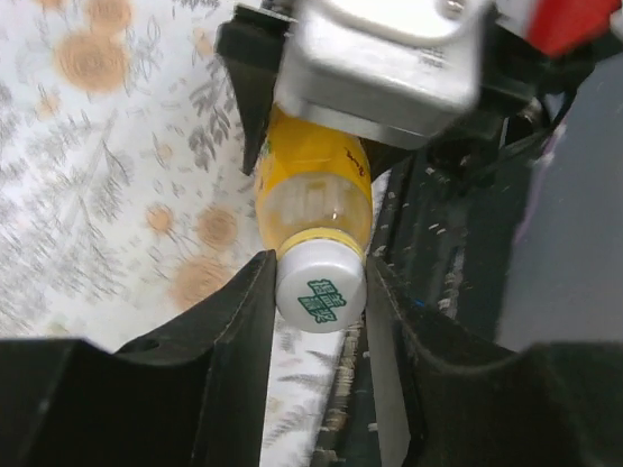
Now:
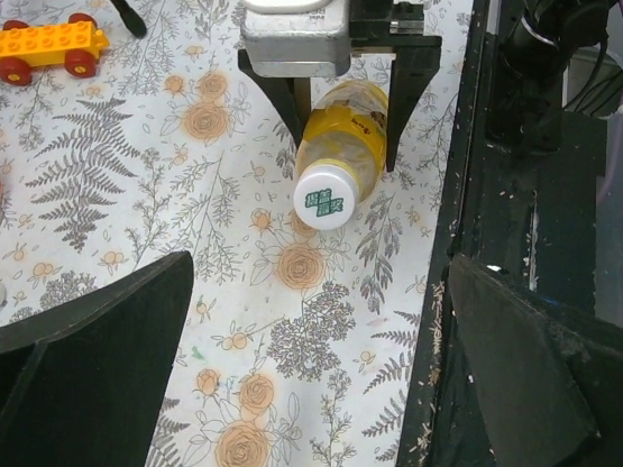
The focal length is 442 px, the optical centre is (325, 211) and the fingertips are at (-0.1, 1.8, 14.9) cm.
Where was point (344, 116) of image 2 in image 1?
[336, 145]
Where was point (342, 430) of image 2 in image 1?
out of view
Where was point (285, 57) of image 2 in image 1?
[354, 109]
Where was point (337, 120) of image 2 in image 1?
[328, 152]
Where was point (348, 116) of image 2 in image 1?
[344, 150]
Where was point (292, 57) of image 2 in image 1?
[365, 113]
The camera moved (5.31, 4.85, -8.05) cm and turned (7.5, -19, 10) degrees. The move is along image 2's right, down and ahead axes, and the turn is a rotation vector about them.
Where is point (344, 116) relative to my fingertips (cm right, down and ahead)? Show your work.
In image 1: (336, 145)
Lens distortion: small
Without the rotation = (336, 145) rotated by (-7.5, 19, -10) degrees = (481, 187)
Parallax in x = 481 − 344 = 137 px
Pixels from centre = 481 − 325 = 156 px
Depth = (focal length × move right − pixels from centre × move ahead) ÷ parallax = (442 × 5.31 − 156 × (-8.05)) ÷ 137 = (2347.02 − (-1255.8)) ÷ 137 = 3602.82 ÷ 137 = 26.3 cm
Right of the camera = (x − centre x) × depth ÷ focal length = (344 − 325) × 26.3 ÷ 442 = 1.1 cm
Down from the camera = (y − centre y) × depth ÷ focal length = (116 − 211) × 26.3 ÷ 442 = -5.7 cm
From the fingertips = (right, down, depth) − fingertips = (1.1, -5.7, 26.3) − (-0.1, 1.8, 14.9) = (1.2, -7.5, 11.4) cm
Between the fingers? no
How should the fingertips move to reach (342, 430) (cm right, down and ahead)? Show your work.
In image 1: out of view, so can't triangulate
Estimated depth ≈ 33.3 cm
Right of the camera = (x − centre x) × depth ÷ focal length = (342 − 325) × 33.3 ÷ 442 = 1.3 cm
Down from the camera = (y − centre y) × depth ÷ focal length = (430 − 211) × 33.3 ÷ 442 = 16.5 cm
From the fingertips = (right, down, depth) − fingertips = (1.3, 16.5, 33.3) − (-0.1, 1.8, 14.9) = (1.4, 14.7, 18.4) cm
Between the fingers? no
